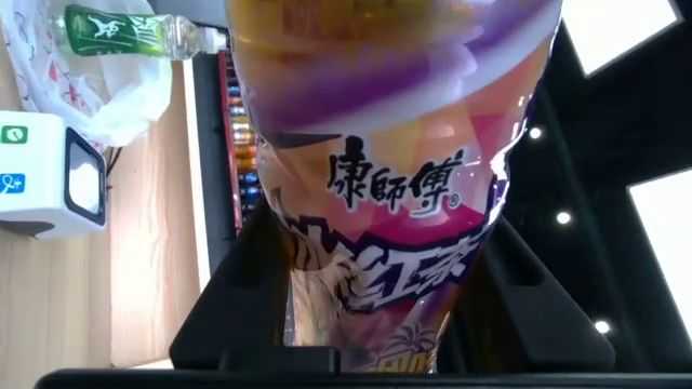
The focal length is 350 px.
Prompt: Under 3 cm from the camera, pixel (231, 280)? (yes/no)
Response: no

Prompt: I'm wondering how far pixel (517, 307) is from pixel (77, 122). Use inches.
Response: approx 21.9 in

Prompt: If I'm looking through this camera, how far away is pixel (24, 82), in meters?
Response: The camera is 0.378 m from pixel (24, 82).

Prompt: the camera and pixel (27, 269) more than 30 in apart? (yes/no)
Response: no

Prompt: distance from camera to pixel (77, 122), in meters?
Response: About 0.459 m.

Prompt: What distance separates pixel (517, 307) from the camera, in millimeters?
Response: It's about 74 mm away.

